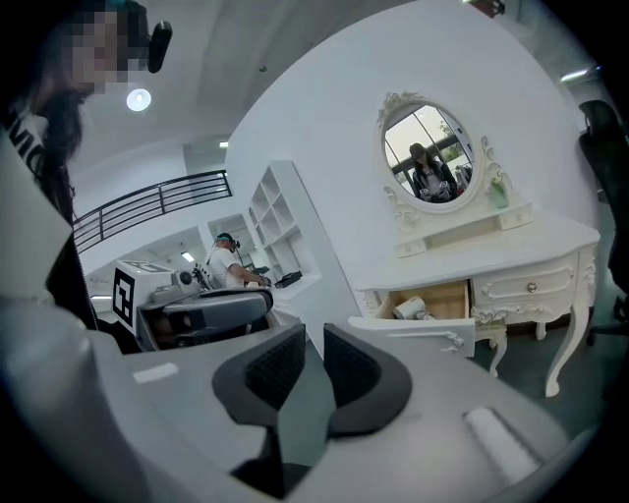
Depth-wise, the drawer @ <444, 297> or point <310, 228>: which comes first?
drawer @ <444, 297>
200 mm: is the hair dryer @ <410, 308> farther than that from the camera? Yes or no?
yes
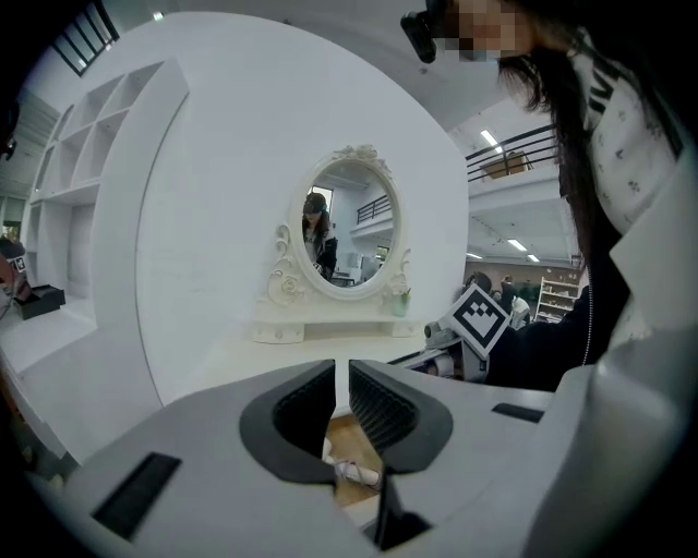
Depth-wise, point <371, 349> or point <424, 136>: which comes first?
point <371, 349>
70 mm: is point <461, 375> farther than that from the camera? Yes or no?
yes
